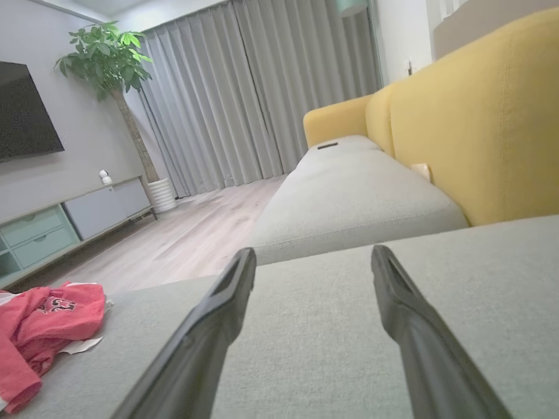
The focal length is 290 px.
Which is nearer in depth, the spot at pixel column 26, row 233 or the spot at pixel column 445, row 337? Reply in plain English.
Of the spot at pixel column 26, row 233 and the spot at pixel column 445, row 337, the lower depth value goes to the spot at pixel column 445, row 337.
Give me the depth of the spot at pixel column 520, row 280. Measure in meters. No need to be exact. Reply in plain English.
By my estimate, the spot at pixel column 520, row 280 is 0.3 meters from the camera.
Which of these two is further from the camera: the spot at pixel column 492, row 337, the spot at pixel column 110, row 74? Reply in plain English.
Of the two, the spot at pixel column 492, row 337 and the spot at pixel column 110, row 74, the farther is the spot at pixel column 110, row 74.
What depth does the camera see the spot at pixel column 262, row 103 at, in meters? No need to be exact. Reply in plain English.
The camera is separated from the spot at pixel column 262, row 103 by 3.8 meters.
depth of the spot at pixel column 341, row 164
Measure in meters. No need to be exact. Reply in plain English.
The spot at pixel column 341, row 164 is at a depth of 1.2 meters.
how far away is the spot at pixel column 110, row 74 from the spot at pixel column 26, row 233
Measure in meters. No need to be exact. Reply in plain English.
As the crow flies, the spot at pixel column 26, row 233 to the spot at pixel column 110, row 74 is 2.0 meters.
